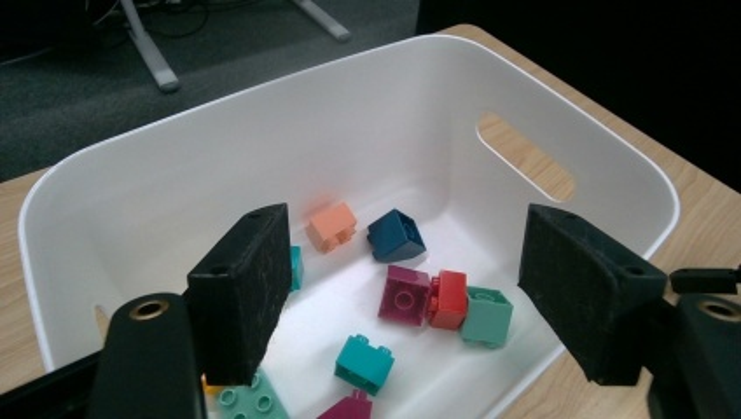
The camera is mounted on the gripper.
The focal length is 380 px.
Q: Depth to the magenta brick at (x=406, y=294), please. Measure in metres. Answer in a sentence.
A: The range from the camera to the magenta brick at (x=406, y=294) is 0.269 metres.
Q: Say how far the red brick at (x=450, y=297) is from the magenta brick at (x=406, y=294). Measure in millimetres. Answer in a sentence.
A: The distance of the red brick at (x=450, y=297) from the magenta brick at (x=406, y=294) is about 30 millimetres.
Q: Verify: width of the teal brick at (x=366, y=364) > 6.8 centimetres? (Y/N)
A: N
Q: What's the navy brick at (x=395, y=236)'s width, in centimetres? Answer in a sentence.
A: The breadth of the navy brick at (x=395, y=236) is about 3.8 centimetres.
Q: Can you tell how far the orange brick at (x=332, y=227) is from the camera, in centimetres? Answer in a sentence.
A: The orange brick at (x=332, y=227) appears at a camera distance of 28.7 centimetres.
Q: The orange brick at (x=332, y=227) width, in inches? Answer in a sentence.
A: The estimated width of the orange brick at (x=332, y=227) is 1.6 inches.
